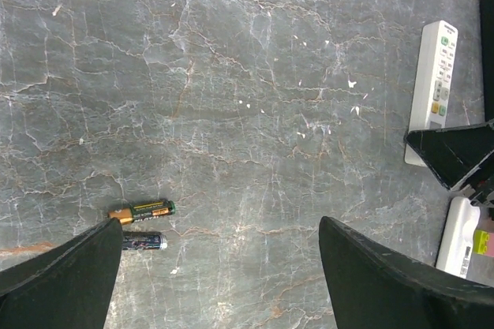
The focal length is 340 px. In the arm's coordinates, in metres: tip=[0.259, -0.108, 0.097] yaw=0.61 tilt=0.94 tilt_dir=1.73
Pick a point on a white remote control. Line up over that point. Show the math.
White remote control: pixel (435, 54)
Spot straight below the gripper: (156, 206)
Offset right in the image ≈ 0.298 m
Offset up in the image ≈ 0.137 m
Image right, in the arm's axes = (cos(yaw), sin(yaw)) = (cos(0.61), sin(0.61)) = (0.820, 0.573)
Image up, in the arm's axes = (-sin(yaw), cos(yaw)) = (-0.573, 0.820)
Move = offset right * image right + offset up * image up = 0.298 * (0.820, 0.573) + 0.137 * (-0.573, 0.820) = (0.166, 0.283) m
New position = tip + move = (0.259, -0.108) + (0.166, 0.283) = (0.425, 0.175) m
Distance to move = sqrt(0.166^2 + 0.283^2) = 0.328 m
Already lined up (within 0.02 m)? 0.328 >= 0.02, so no
